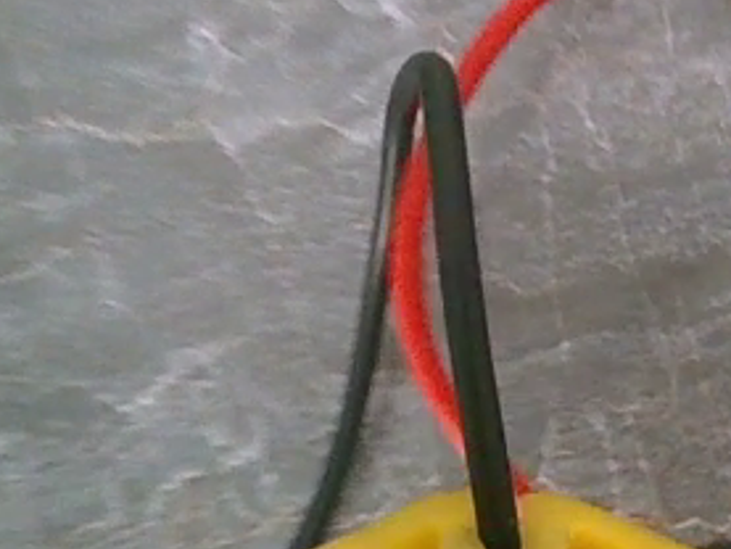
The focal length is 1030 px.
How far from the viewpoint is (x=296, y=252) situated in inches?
5.36

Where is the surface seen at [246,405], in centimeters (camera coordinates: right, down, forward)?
(-1.5, 1.6, 13.9)

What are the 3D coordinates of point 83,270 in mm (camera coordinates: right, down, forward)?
(-37, -1, 144)

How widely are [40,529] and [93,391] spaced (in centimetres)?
1.9

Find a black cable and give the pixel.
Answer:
(442,223)

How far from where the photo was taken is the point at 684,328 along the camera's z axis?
0.124m

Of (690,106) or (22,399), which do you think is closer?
(690,106)

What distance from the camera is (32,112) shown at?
0.474ft

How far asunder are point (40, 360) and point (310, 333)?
37 millimetres

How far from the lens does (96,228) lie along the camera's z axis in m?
0.143

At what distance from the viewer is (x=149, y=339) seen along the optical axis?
142 mm

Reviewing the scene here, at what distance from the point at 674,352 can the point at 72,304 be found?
79mm

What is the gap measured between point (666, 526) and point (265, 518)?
0.051 metres

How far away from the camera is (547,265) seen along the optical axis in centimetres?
12.8

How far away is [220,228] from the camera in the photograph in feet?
0.455

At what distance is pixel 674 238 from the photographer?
12.4 centimetres

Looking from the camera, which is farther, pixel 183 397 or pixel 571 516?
pixel 183 397

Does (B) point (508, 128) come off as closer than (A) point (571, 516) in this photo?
No
